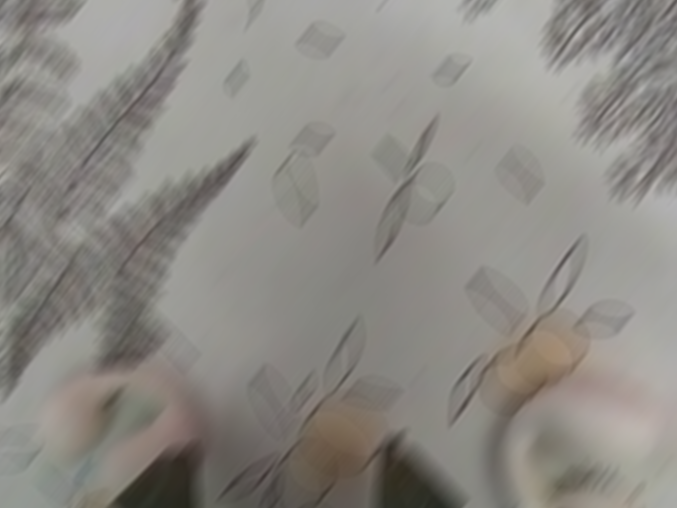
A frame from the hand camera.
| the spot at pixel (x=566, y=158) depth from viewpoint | 155 millimeters. |
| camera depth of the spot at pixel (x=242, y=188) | 162 millimeters. |
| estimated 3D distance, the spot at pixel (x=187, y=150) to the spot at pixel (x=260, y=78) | 17 millimeters. |
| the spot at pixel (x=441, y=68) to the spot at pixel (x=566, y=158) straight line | 24 millimeters. |
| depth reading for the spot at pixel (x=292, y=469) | 163 millimeters. |
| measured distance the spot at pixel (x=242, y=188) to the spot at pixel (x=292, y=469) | 48 millimeters. |
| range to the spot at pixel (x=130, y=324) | 166 millimeters. |
